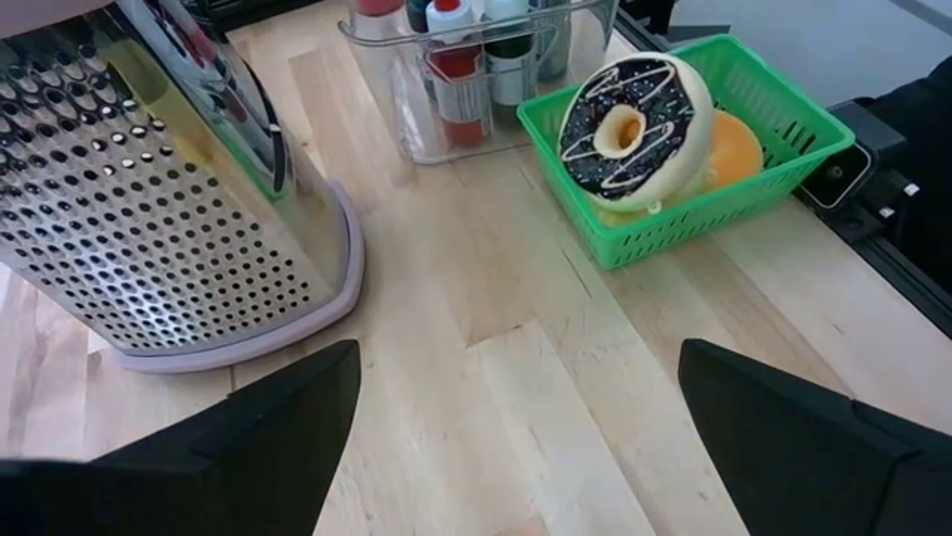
Input: How wide does the chocolate donut measure? Report lengths in centimetres. Tell me briefly.
Output: Measured across, the chocolate donut comes to 7.6 cm.
Input: Give me the direct distance from the chocolate donut at pixel (640,118) to the white bottle cap at pixel (438,23). Report lengths in centimetres. Use a full sentence.
Output: The direct distance between the chocolate donut at pixel (640,118) and the white bottle cap at pixel (438,23) works out to 13.3 cm.
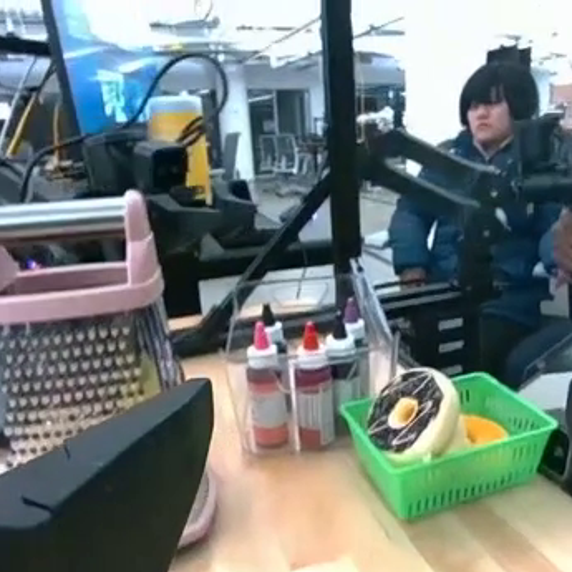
Input: Give me the direct distance from the chocolate donut at pixel (413,420) to the red cap at pixel (310,342). Report lengths in centimetres. Use a full sentence.
Output: The direct distance between the chocolate donut at pixel (413,420) and the red cap at pixel (310,342) works out to 12.8 cm.
